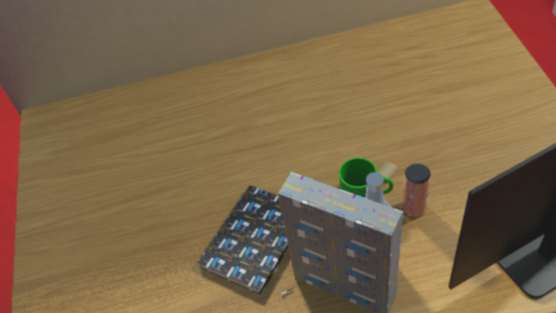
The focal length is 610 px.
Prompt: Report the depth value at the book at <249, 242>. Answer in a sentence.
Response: In camera coordinates, the book at <249, 242> has a depth of 4.4 ft.

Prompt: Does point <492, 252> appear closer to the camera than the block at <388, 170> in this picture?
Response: Yes.

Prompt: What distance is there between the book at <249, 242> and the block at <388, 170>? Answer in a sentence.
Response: The distance of the book at <249, 242> from the block at <388, 170> is about 1.2 ft.

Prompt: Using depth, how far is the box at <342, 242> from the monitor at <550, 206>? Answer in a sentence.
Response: From the box at <342, 242> to the monitor at <550, 206> it is 1.3 ft.

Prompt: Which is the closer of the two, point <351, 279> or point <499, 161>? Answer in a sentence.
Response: Between point <351, 279> and point <499, 161>, the one that comes first in depth is point <351, 279>.

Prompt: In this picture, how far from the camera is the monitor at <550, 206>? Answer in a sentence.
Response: Judging by eye, the monitor at <550, 206> is 3.7 ft from the camera.

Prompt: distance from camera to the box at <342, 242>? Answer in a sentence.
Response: The box at <342, 242> has a depth from the camera of 3.5 ft.

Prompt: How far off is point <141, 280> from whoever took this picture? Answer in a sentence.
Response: The range from the camera to point <141, 280> is 4.4 ft.

